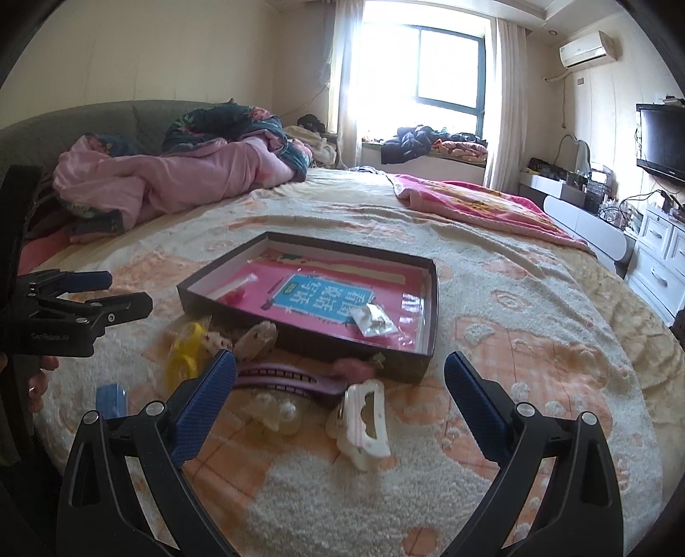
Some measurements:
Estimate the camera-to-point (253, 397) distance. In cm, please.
approximately 17.4 centimetres

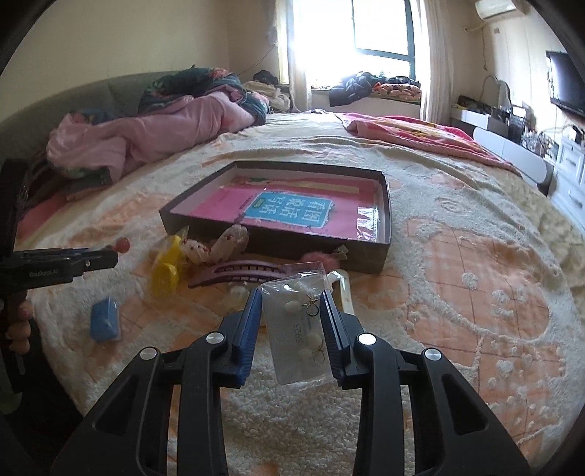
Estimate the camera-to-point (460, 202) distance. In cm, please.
approximately 33.9 centimetres

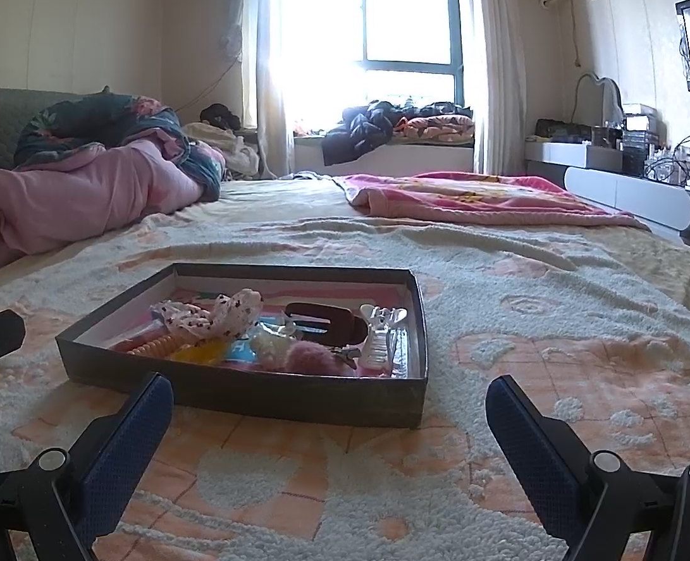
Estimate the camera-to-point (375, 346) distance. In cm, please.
approximately 30.3 centimetres

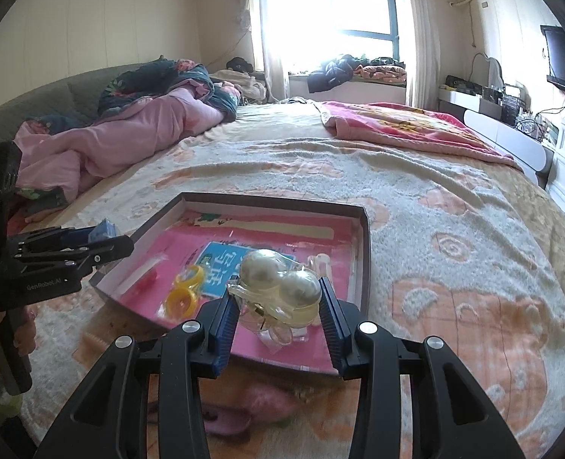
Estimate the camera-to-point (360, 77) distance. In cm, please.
approximately 214.9 centimetres

